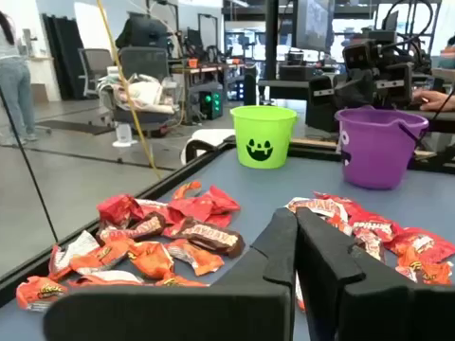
In this picture, the orange-wrapped candy @ 147,254 is left of the gripper or right? Left
What's the depth to the orange-wrapped candy @ 147,254? No need to be exact. Say it as you would aloud. Thirty-four centimetres
Tell me whether the hand should shift up or down, as the wrist camera sees it, to point at the orange-wrapped candy @ 147,254. Down
